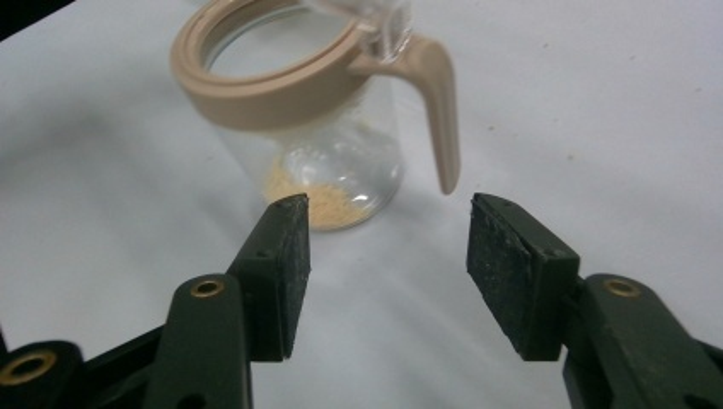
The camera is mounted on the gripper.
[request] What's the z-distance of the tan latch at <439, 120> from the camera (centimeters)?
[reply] 12.6 cm
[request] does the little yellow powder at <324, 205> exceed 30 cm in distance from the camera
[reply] no
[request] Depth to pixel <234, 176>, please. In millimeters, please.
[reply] 226 mm
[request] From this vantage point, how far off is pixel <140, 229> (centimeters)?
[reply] 21.8 cm
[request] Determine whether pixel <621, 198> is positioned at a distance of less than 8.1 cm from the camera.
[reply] no
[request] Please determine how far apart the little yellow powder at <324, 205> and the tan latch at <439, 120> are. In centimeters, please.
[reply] 9.0 cm
